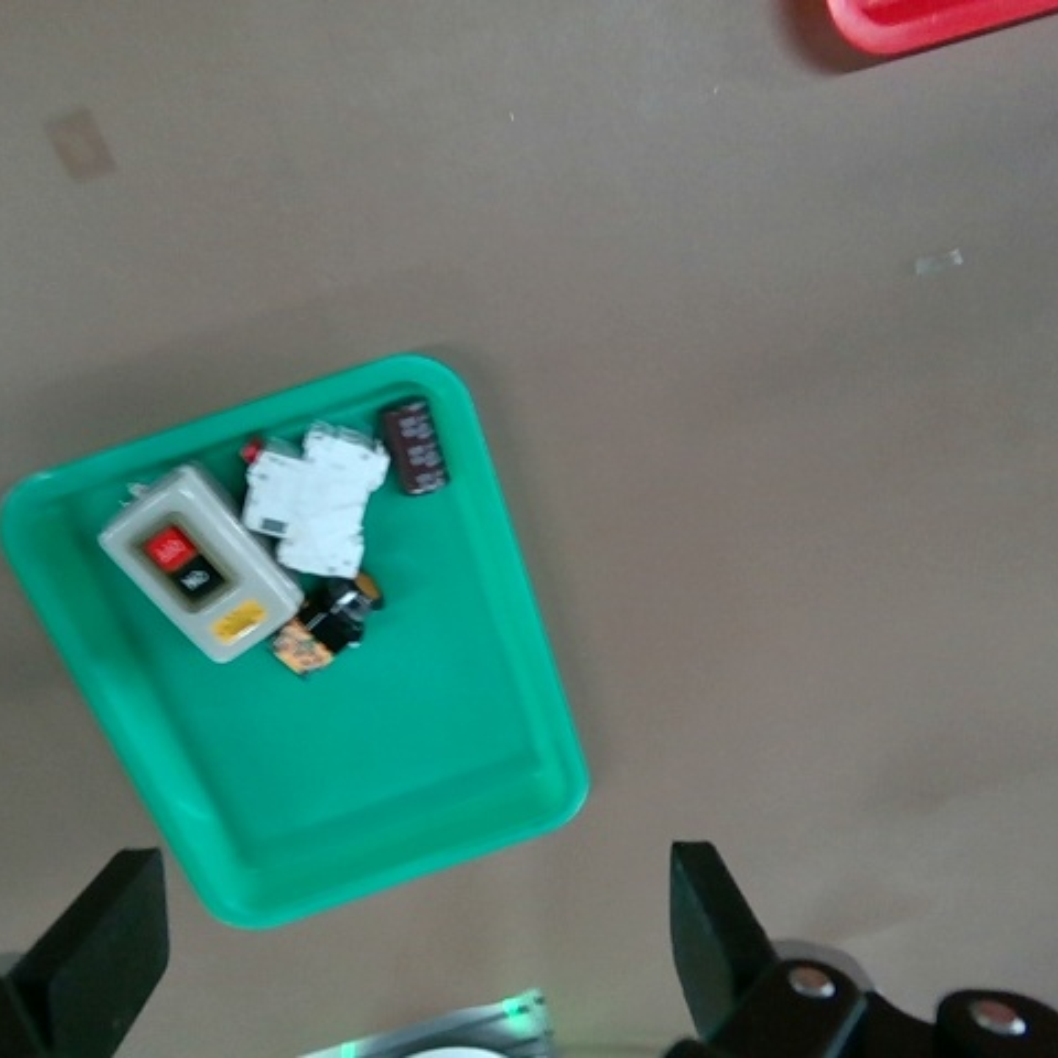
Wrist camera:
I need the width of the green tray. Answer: 26.1 centimetres
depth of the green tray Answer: 56.6 centimetres
